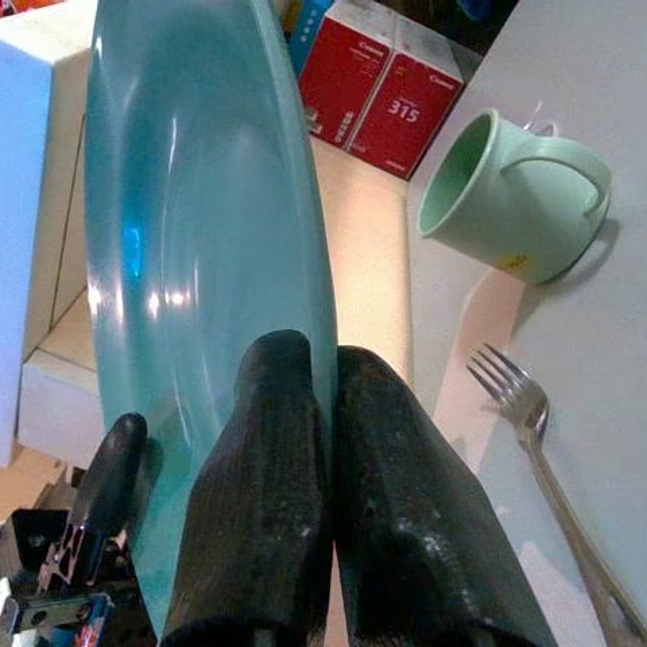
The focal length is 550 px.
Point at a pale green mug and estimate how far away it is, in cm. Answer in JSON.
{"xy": [516, 198], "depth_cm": 29.0}
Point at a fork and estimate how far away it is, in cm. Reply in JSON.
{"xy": [523, 403], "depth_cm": 28.7}
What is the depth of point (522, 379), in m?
0.30
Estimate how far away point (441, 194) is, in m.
0.36
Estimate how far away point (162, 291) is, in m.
0.21
